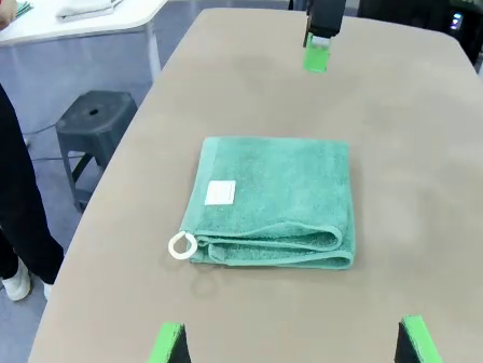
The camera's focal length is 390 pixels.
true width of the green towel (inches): 7
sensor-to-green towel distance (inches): 17
